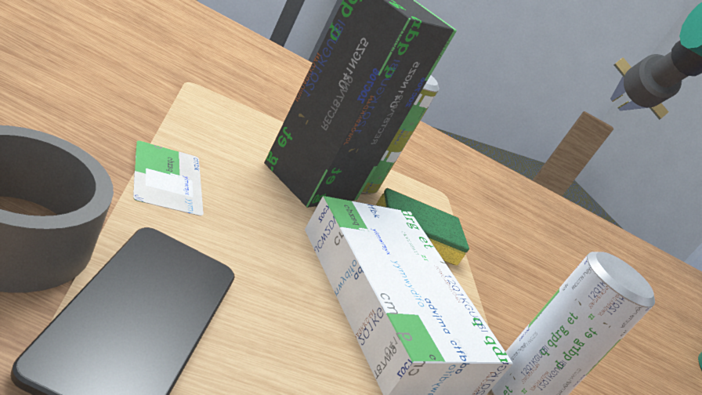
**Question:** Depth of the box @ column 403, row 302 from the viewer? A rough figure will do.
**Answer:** 0.45 m

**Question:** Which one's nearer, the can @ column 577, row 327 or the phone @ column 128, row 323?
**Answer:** the phone

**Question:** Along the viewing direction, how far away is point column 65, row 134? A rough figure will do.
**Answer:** 0.49 m

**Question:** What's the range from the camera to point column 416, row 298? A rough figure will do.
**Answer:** 0.46 m

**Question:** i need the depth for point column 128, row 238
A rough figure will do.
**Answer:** 0.43 m

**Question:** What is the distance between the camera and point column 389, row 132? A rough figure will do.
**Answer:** 0.58 m

